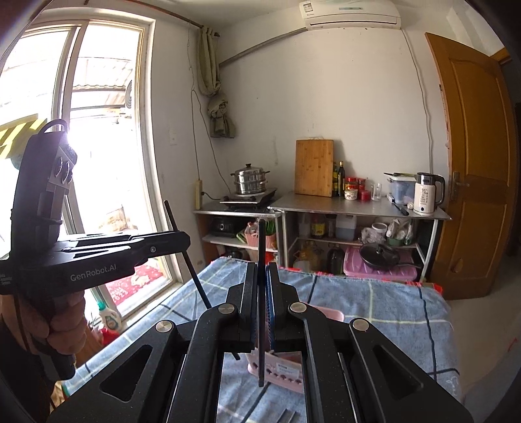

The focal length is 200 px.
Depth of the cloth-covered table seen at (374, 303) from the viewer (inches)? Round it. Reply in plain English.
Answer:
The cloth-covered table seen at (374, 303) appears at a camera distance of 17 inches.
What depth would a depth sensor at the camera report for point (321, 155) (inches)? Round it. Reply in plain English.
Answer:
From where the picture was taken, point (321, 155) is about 55 inches away.
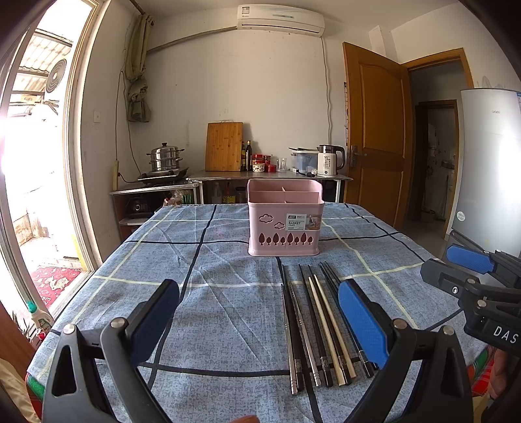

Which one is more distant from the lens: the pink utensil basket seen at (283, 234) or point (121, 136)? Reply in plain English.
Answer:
As for the pink utensil basket seen at (283, 234) and point (121, 136), the farther away is point (121, 136).
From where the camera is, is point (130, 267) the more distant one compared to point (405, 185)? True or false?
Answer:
False.
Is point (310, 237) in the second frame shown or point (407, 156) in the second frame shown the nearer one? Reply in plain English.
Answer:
Looking at point (310, 237) in the second frame shown and point (407, 156) in the second frame shown, what sits nearer the lens is point (310, 237) in the second frame shown.
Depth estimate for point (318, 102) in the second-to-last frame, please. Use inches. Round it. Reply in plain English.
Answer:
Seen from the camera, point (318, 102) in the second-to-last frame lies at a depth of 52 inches.
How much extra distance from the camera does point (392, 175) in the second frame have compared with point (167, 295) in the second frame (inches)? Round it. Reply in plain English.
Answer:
The distance from the camera to point (392, 175) in the second frame exceeds that to point (167, 295) in the second frame by 55 inches.
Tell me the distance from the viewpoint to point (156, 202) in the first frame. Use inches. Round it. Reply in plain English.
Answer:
Looking through the camera, point (156, 202) in the first frame is about 52 inches away.
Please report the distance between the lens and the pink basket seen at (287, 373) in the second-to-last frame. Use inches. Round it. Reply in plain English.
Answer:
The picture puts the pink basket seen at (287, 373) in the second-to-last frame at a depth of 10 inches.
